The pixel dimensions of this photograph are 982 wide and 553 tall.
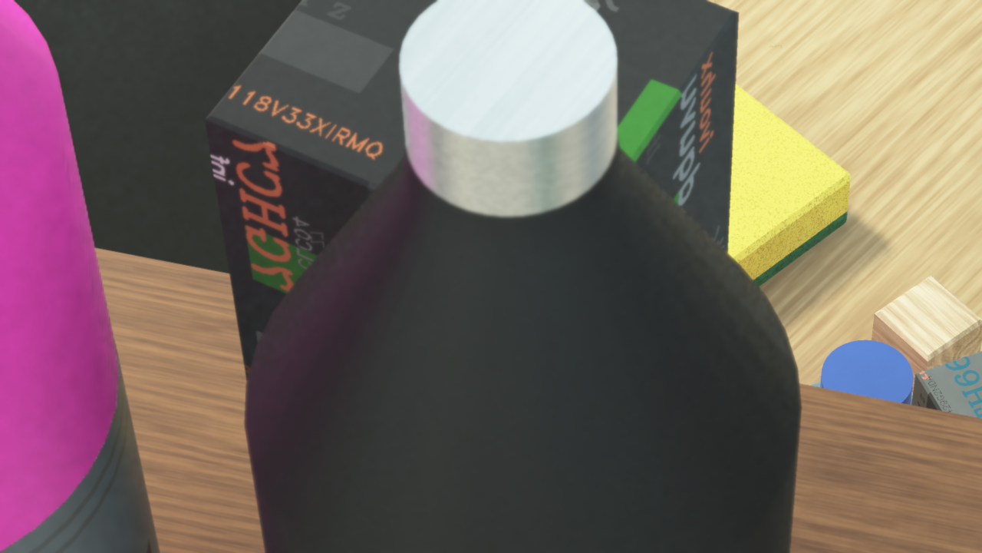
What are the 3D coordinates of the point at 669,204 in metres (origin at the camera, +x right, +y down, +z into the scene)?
(0.027, -0.011, 0.458)

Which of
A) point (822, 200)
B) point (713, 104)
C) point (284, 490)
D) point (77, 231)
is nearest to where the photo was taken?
point (284, 490)

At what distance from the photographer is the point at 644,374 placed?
0.44m

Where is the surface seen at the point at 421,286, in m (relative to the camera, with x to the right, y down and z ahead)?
(-0.010, 0.001, 0.437)

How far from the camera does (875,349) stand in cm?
100.3

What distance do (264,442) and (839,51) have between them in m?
0.83

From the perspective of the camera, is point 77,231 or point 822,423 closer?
point 77,231

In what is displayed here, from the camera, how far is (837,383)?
995mm

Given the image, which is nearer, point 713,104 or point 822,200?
point 713,104

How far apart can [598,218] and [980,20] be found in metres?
0.88

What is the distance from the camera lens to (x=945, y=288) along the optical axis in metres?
1.16

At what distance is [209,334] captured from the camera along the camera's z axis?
78.6cm

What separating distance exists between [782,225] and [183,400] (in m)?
0.46

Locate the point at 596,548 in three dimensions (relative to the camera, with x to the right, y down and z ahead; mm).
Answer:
(16, 40, 450)

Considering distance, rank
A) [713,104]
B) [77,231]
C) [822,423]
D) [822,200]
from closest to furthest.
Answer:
[77,231] → [713,104] → [822,423] → [822,200]

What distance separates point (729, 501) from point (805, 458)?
299 mm

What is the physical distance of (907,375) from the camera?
996mm

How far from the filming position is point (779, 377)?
474 millimetres

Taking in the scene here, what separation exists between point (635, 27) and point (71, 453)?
0.13 meters

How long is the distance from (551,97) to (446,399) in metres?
0.05

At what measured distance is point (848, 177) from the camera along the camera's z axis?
3.933 ft

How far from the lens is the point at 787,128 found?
121.4 cm

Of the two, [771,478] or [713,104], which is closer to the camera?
[771,478]
